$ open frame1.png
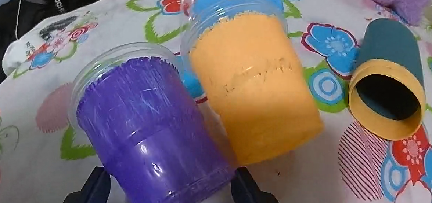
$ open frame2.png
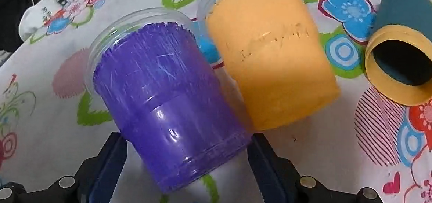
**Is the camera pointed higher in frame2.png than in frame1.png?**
no

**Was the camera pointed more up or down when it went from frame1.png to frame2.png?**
down

